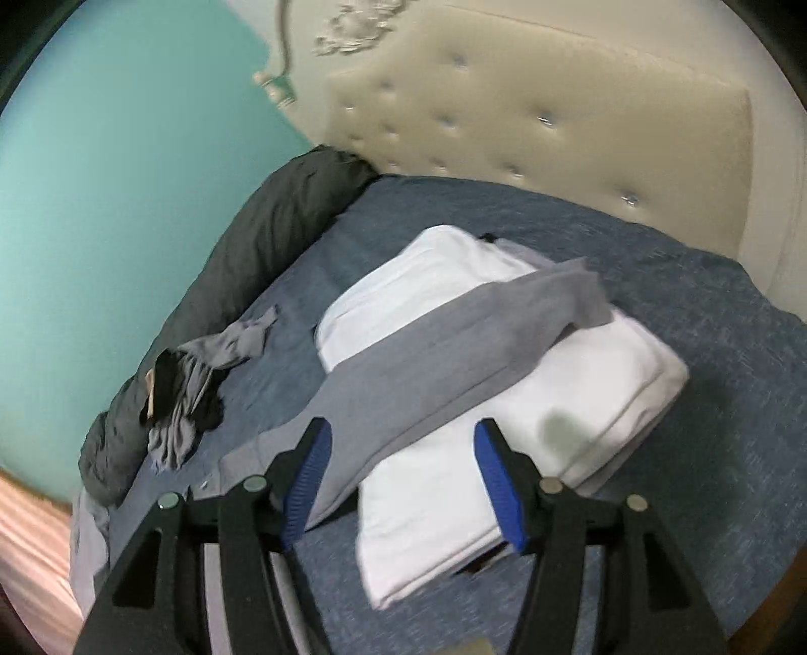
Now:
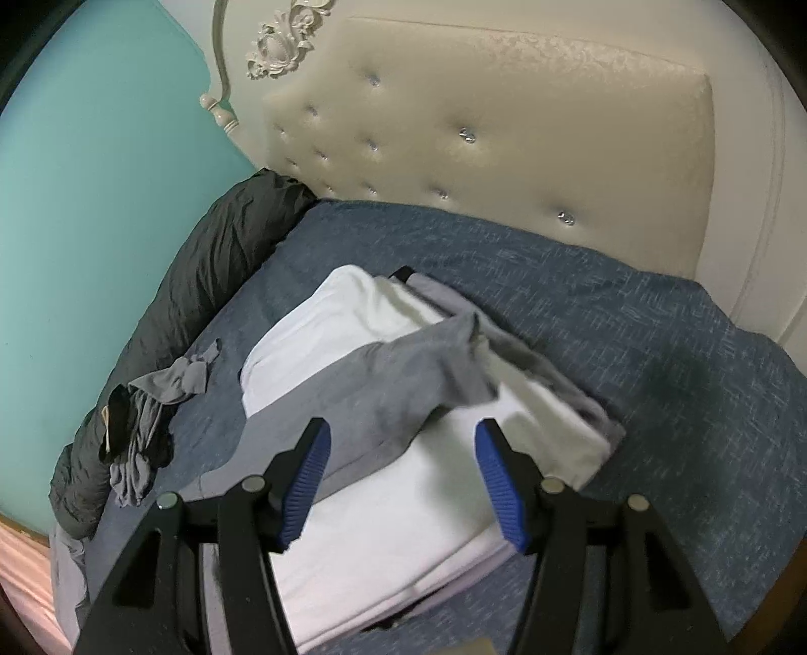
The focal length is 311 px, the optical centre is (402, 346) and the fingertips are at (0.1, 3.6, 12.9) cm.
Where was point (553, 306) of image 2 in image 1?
[622, 273]
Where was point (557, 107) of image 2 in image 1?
[629, 103]
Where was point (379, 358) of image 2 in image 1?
[505, 292]
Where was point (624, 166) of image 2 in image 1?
[682, 158]
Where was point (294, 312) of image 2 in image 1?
[383, 268]
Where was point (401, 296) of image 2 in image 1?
[498, 252]
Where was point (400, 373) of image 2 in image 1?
[531, 300]
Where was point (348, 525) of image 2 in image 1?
[465, 453]
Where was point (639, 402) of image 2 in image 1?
[696, 357]
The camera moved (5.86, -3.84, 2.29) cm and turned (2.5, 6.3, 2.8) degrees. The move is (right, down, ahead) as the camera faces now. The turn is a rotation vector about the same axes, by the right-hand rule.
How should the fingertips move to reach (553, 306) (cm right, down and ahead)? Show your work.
In image 1: (622, 273)
Lens distortion: too large to triangulate
Depth ≈ 27.1 cm
Right of the camera ≈ 14.5 cm
Down from the camera ≈ -3.9 cm
Offset = (right, down, depth) - fingertips = (14.5, -3.9, 27.1) - (0.1, 3.6, 12.9) = (14.4, -7.5, 14.2) cm
Is that point where the fingertips would close? no
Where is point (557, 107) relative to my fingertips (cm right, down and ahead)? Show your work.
In image 1: (629, 103)
Lens distortion: too large to triangulate
Depth ≈ 16.9 cm
Right of the camera ≈ 12.5 cm
Down from the camera ≈ -19.2 cm
Offset = (right, down, depth) - fingertips = (12.5, -19.2, 16.9) - (0.1, 3.6, 12.9) = (12.4, -22.8, 4.0) cm
Is that point where the fingertips would close? no
